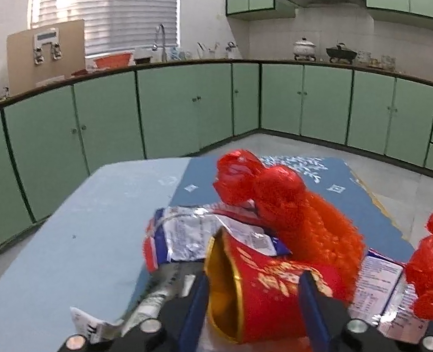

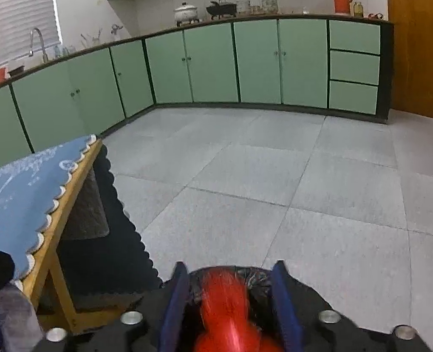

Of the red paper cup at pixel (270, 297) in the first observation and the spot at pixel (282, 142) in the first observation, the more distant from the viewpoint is the spot at pixel (282, 142) in the first observation.
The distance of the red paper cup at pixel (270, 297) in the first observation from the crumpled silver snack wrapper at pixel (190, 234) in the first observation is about ten centimetres.
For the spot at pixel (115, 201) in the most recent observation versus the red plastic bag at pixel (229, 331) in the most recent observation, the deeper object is the spot at pixel (115, 201) in the most recent observation.
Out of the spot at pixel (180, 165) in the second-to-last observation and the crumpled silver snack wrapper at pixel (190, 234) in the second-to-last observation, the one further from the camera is the spot at pixel (180, 165) in the second-to-last observation.
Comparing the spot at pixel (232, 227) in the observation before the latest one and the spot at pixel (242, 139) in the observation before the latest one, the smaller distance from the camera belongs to the spot at pixel (232, 227) in the observation before the latest one.
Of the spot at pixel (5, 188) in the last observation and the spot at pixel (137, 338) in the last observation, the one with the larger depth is the spot at pixel (5, 188) in the last observation.
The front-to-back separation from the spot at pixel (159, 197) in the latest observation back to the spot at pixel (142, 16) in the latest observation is one hundred forty-nine centimetres.
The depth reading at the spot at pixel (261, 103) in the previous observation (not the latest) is two hundred sixty-two centimetres.
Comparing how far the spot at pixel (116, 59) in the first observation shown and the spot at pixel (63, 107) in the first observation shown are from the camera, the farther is the spot at pixel (116, 59) in the first observation shown.
